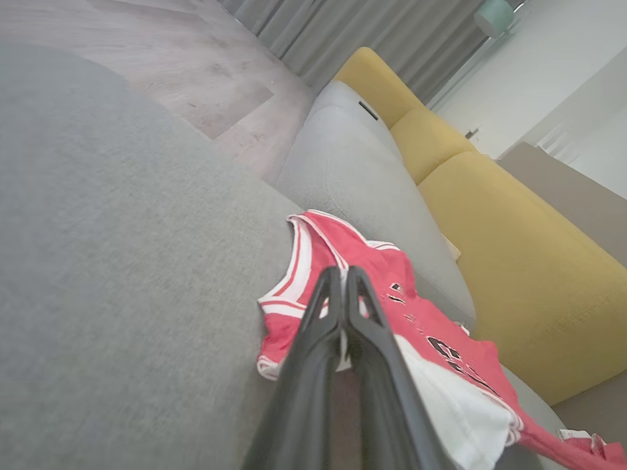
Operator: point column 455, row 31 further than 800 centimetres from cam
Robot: no
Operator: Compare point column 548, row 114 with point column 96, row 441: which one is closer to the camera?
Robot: point column 96, row 441
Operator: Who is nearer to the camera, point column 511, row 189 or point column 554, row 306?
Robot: point column 554, row 306
